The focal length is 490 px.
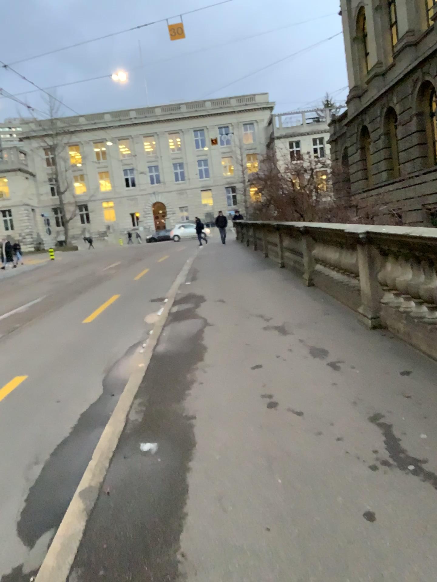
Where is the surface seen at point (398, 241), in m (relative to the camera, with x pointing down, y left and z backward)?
(-0.42, -1.73, -4.65)

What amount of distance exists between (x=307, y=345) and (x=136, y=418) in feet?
6.37

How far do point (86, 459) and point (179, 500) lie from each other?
1037 mm

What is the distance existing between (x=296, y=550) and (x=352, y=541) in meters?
0.25

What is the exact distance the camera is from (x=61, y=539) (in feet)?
7.92

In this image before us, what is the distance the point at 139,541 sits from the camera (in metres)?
2.31

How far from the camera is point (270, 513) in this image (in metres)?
2.35

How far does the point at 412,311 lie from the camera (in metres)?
4.44

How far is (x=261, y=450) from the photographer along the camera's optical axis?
116 inches

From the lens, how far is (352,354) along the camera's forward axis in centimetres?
440

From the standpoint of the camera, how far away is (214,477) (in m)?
2.74

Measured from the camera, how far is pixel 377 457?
268 cm

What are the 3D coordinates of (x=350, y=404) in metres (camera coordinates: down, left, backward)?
(0.83, -0.92, -3.38)

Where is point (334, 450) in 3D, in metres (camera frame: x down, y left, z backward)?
(0.96, -0.68, -2.82)

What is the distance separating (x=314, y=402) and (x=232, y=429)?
650mm

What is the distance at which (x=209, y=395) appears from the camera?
3963 millimetres
